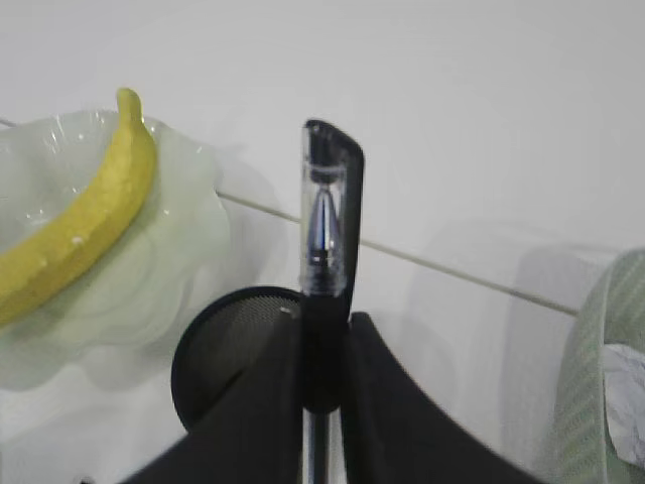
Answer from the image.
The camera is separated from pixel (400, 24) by 57.4 cm.
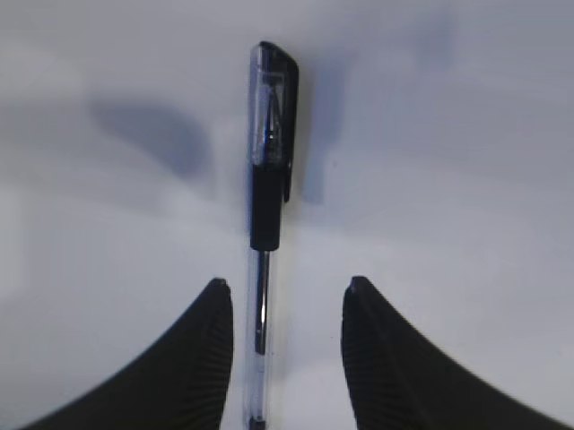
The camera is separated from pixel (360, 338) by 9.7 cm.
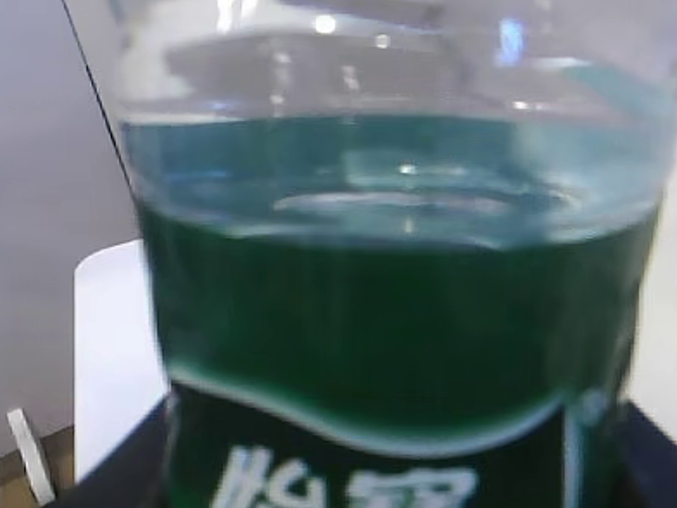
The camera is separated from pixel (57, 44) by 137.1 cm.
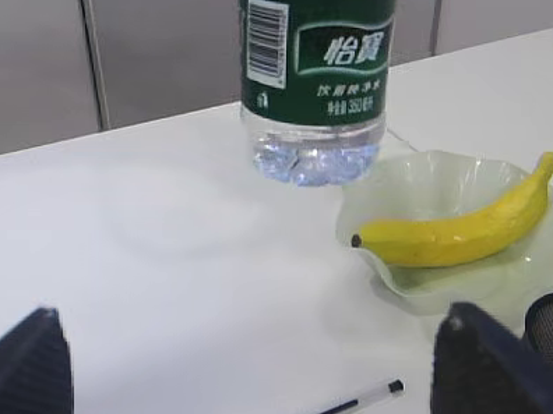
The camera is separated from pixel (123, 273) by 62.8 cm.
